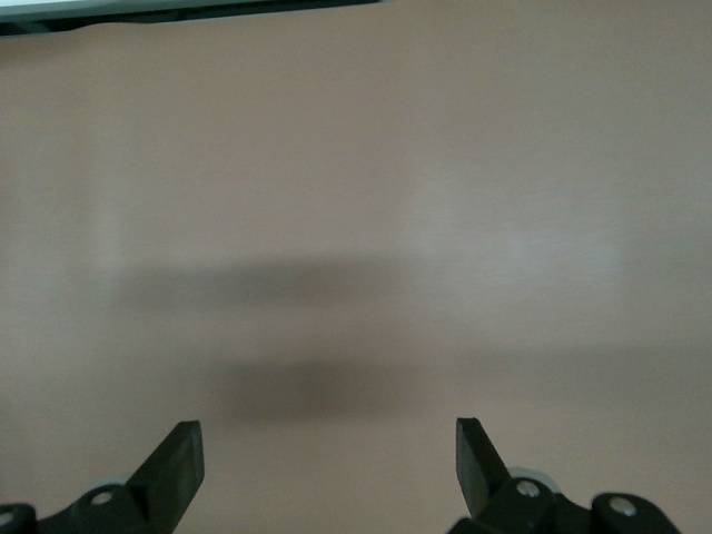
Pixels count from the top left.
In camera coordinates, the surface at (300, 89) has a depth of 30cm.
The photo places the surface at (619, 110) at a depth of 28cm.
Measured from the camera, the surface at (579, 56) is 28cm away.
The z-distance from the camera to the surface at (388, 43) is 30cm.
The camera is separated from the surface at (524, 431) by 28cm.
